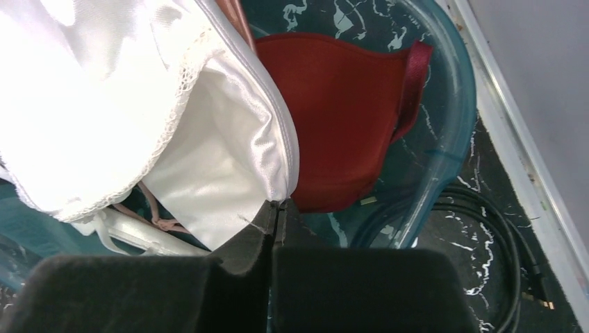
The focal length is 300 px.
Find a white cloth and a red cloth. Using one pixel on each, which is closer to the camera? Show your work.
White cloth: at (139, 98), depth ≈ 13.6 cm
Red cloth: at (350, 88), depth ≈ 20.5 cm
Compare the depths: 13.6 < 20.5
Closer to the camera: white cloth
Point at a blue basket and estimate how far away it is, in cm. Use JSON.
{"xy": [379, 24], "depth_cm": 25.0}
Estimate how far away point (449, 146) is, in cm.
16.1
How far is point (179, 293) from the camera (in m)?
0.032
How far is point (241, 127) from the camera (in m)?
0.136
